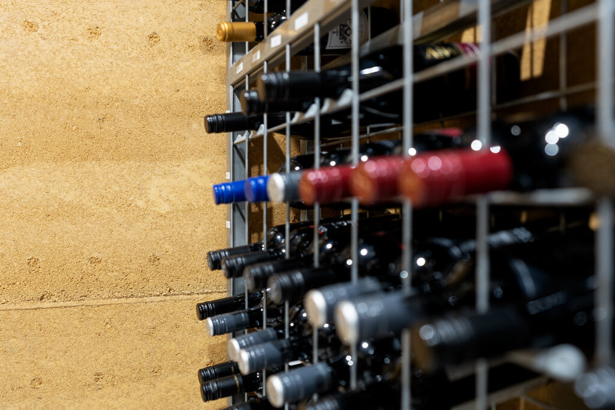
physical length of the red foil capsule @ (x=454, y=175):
5.5 centimeters
